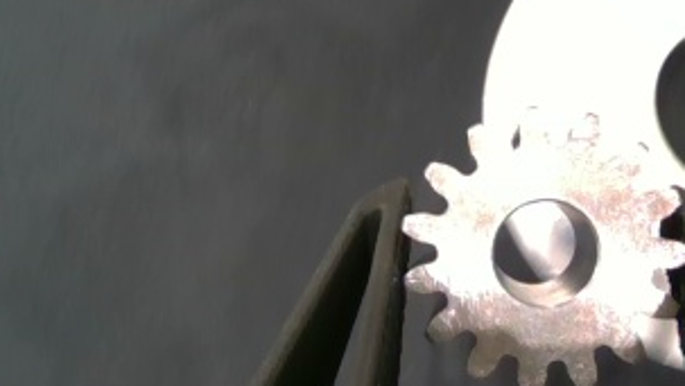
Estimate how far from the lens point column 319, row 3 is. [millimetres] 218 mm
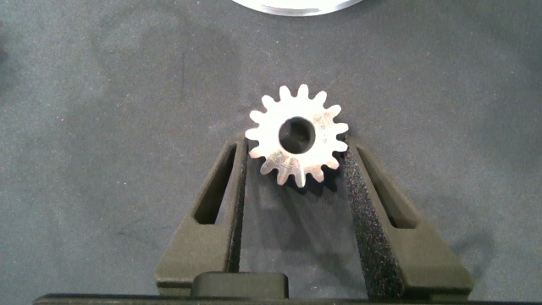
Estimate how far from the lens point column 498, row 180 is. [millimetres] 140 mm
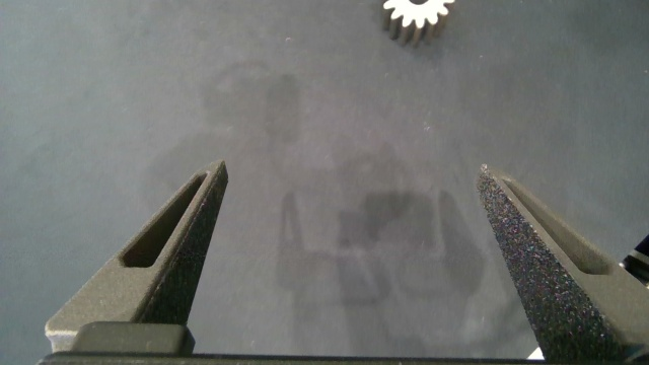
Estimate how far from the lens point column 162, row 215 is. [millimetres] 91 mm
